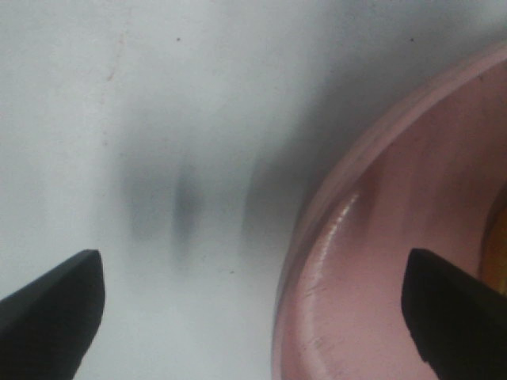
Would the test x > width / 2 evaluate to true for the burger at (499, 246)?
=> Yes.
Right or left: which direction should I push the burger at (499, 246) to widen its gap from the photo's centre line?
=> Right.
